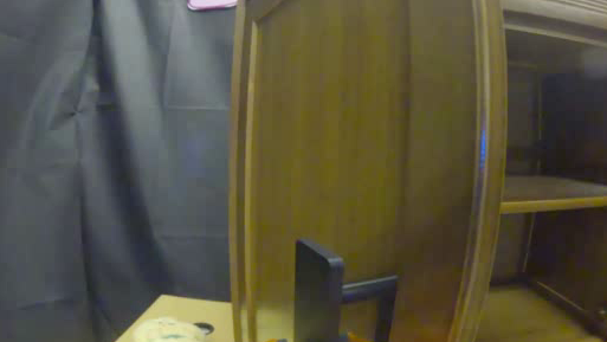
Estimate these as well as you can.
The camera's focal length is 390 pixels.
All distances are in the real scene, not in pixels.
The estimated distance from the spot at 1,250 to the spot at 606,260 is 117.3 cm.
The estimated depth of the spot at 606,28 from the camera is 33.2 cm.
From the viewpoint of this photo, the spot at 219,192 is 95.3 cm away.
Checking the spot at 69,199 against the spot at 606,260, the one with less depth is the spot at 606,260.
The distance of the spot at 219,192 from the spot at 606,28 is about 90.3 cm.
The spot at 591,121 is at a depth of 53.7 cm.
